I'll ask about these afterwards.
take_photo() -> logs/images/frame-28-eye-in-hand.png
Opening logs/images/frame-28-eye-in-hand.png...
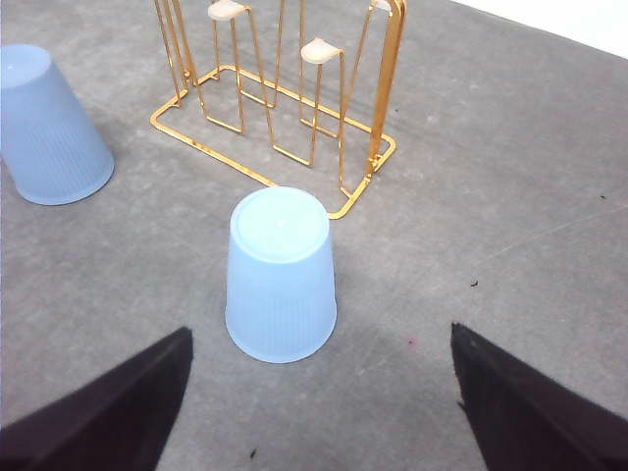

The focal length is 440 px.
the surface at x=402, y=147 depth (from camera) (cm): 45.5
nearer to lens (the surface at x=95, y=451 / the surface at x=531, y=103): surface at x=95, y=451
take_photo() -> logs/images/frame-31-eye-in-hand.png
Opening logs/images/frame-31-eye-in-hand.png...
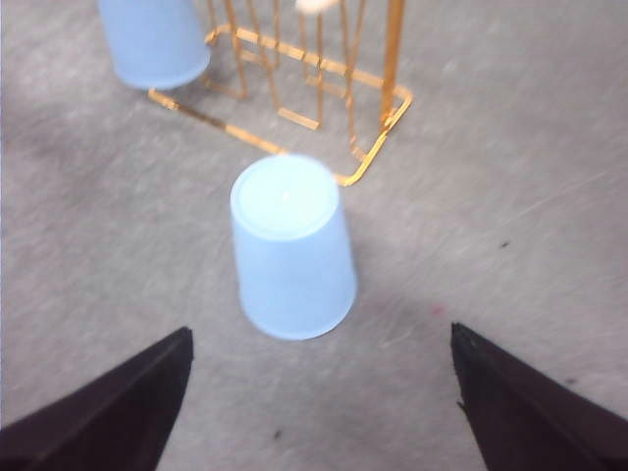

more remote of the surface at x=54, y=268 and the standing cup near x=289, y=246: surface at x=54, y=268
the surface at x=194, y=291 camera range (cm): 31.6
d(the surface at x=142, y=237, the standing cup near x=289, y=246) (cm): 17.0
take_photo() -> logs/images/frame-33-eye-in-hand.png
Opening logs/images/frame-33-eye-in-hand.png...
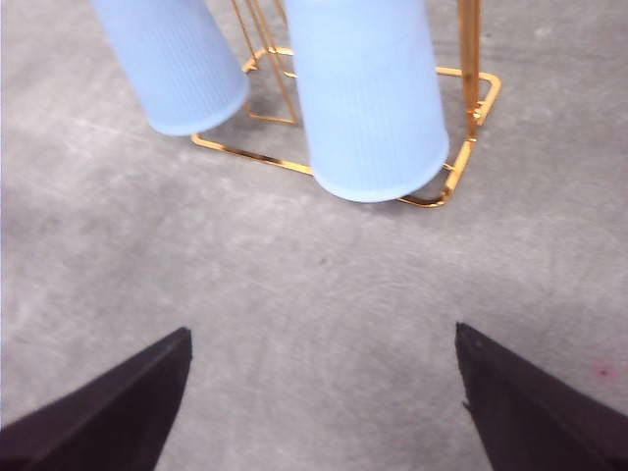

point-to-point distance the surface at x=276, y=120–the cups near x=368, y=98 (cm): 17.2
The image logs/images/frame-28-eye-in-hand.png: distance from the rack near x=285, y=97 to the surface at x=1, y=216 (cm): 29.1
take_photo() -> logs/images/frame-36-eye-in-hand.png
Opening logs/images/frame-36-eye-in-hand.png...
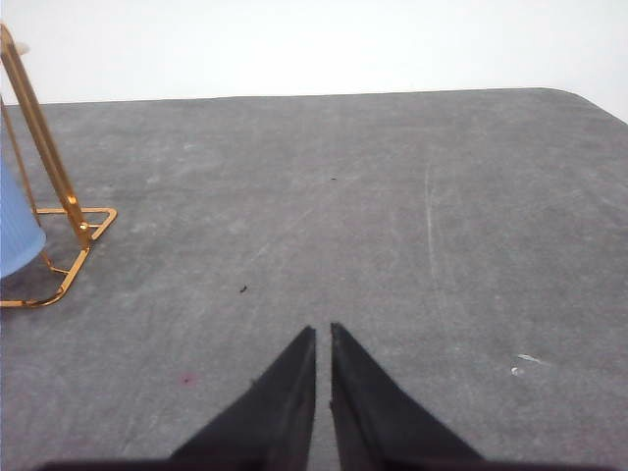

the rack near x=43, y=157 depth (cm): 30.4
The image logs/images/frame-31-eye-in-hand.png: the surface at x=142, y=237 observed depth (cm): 34.0
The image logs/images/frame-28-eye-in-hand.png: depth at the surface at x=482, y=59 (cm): 56.4
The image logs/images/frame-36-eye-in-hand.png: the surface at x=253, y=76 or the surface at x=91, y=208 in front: surface at x=91, y=208
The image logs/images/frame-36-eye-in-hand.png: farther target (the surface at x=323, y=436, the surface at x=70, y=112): surface at x=70, y=112
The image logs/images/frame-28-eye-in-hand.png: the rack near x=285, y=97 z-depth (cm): 49.2
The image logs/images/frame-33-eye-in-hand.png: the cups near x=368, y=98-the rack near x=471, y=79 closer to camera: cups
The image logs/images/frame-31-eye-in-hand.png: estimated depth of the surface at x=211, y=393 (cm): 27.8
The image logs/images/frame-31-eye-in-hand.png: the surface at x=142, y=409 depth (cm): 9.5
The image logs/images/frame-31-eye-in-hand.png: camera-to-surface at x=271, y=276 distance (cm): 24.0
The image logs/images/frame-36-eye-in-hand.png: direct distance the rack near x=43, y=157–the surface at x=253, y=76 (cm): 41.3
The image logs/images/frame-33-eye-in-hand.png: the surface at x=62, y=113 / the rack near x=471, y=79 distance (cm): 40.9
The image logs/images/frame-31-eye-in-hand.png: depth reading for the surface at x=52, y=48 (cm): 46.8
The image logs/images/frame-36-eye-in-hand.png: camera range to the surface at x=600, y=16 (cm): 62.0
